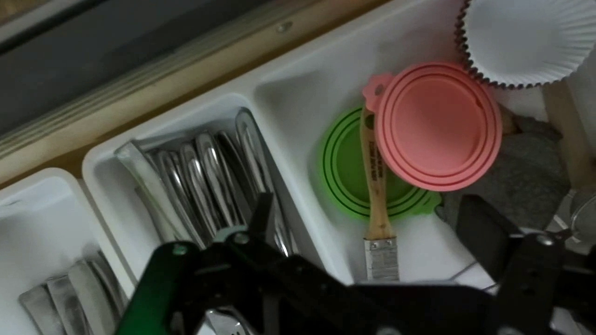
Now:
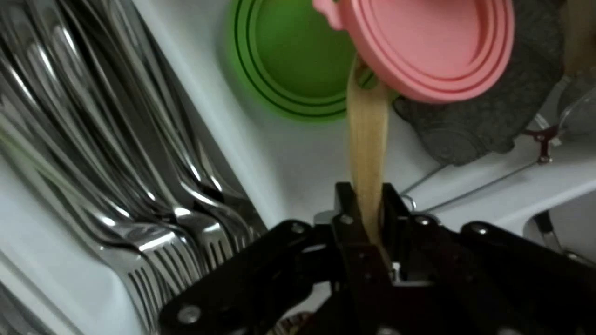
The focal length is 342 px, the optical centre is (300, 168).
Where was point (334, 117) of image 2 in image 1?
[393, 218]
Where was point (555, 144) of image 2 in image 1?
[576, 241]
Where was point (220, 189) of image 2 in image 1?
hidden
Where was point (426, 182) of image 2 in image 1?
[467, 270]
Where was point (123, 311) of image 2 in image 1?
out of view
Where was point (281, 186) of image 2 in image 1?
[350, 269]
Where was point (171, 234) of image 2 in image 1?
hidden
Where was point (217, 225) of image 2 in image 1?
hidden
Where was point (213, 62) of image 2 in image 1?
[305, 179]
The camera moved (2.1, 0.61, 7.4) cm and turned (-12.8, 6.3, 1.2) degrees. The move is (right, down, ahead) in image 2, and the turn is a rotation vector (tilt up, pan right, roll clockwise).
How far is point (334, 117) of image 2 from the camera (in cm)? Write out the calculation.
Same point in image 1: (393, 218)
Lens distortion: small
With the camera's turn undone = (393, 218) rotated by (12.8, -6.3, -1.2) degrees = (353, 139)
Disparity in y = 139 - 117 = 22 px
Pixels from centre = 139 - 168 = -29 px
Depth = (focal length × move down - pixels from centre × move ahead) / disparity = (342 × 0.61 - (-29) × 7.4) / 22 = (208.62 - (-214.6)) / 22 = 423.22 / 22 = 19.2 cm
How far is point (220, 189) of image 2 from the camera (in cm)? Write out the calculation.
Same point in image 1: hidden, so can't triangulate
Estimated depth ≈ 19.8 cm
